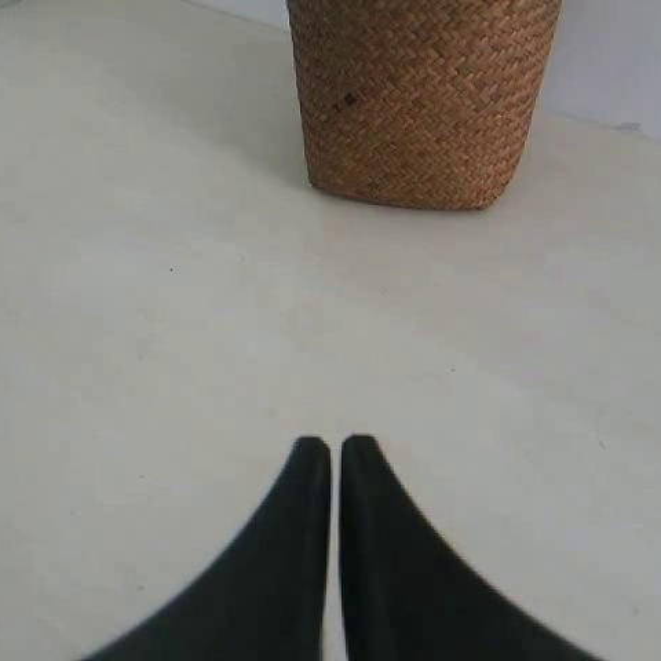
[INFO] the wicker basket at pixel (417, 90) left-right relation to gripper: Right.
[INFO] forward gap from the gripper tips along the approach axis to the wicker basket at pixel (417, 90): 41.4 centimetres.
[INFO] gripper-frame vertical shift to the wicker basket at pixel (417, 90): 4.3 centimetres up.
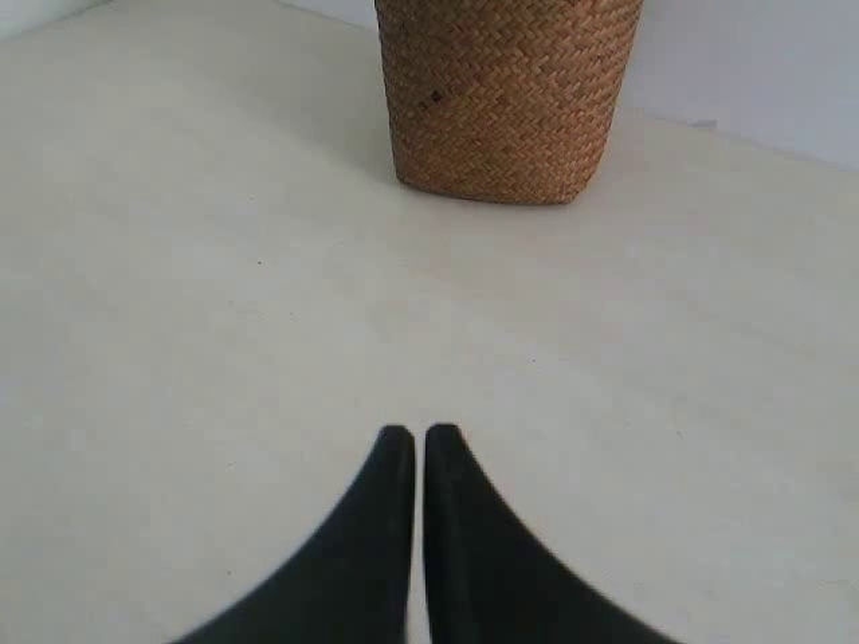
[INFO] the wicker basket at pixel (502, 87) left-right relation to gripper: Right.
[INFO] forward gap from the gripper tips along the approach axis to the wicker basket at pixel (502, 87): 41.4 centimetres.
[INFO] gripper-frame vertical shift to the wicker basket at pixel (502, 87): 4.3 centimetres up.
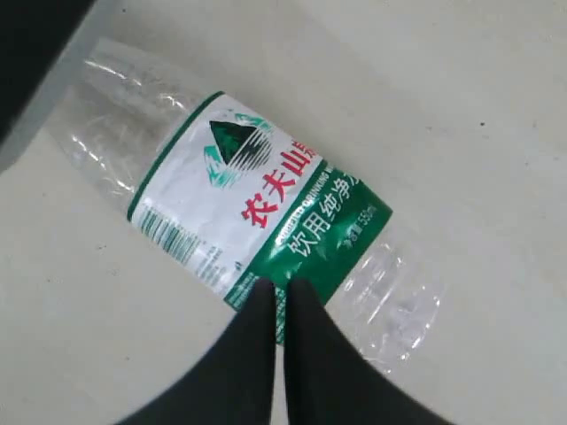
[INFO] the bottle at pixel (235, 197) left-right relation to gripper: Left.
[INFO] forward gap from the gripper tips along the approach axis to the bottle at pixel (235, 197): 6.1 centimetres.
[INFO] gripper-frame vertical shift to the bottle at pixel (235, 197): 1.0 centimetres up.
